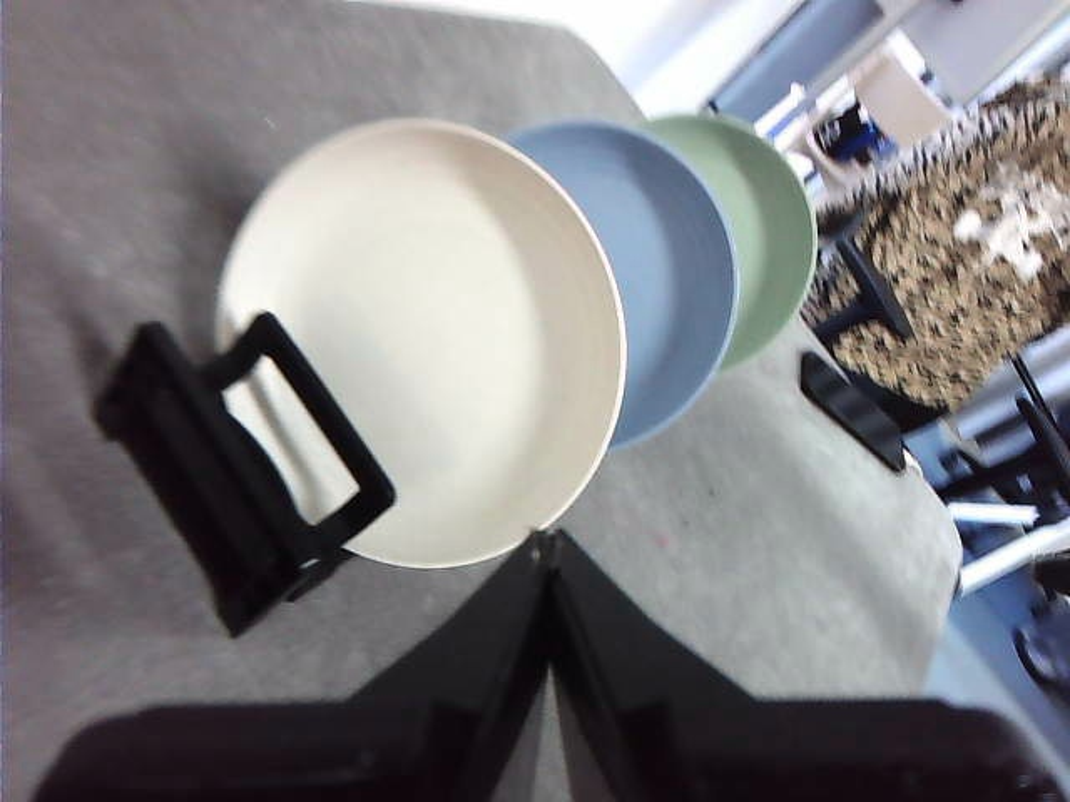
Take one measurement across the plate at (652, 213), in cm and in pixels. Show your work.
Actual size ≈ 16.6 cm
Opposite edges: (596, 122), (691, 401)
Size in pixels = √((691 − 596)² + (401 − 122)²) = 295 px
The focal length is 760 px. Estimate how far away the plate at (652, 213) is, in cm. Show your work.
Distance = focal length × actual size ÷ size in pixels = 760 × 16.6 ÷ 295 = 42.8 cm
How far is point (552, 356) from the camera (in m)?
0.356
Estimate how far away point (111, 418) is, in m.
0.346
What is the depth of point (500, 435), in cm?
36.6
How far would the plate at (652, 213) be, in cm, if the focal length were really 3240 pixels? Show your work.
Distance = focal length × actual size ÷ size in pixels = 3240 × 16.6 ÷ 295 = 182.3 cm
